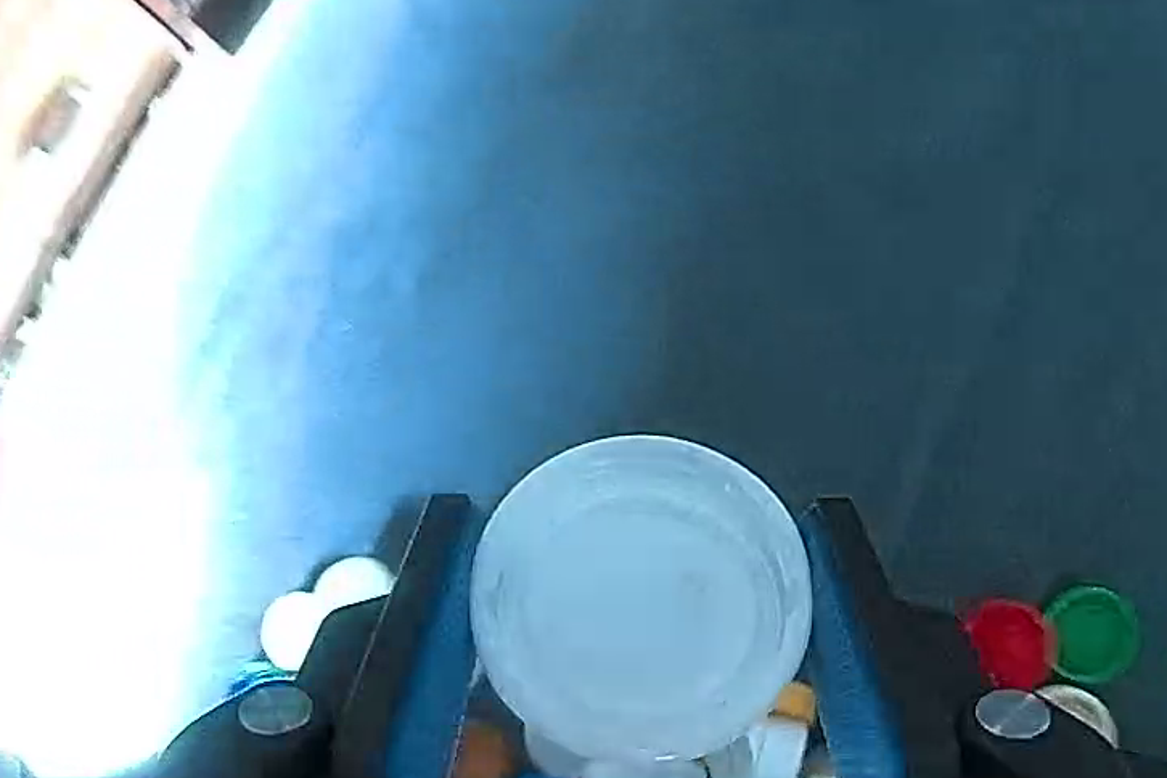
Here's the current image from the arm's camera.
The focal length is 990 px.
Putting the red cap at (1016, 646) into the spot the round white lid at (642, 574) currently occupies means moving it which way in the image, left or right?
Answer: left
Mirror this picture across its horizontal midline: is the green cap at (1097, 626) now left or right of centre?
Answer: right
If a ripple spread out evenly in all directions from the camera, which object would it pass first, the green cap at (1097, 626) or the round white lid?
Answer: the round white lid
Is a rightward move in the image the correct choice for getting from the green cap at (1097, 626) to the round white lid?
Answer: no
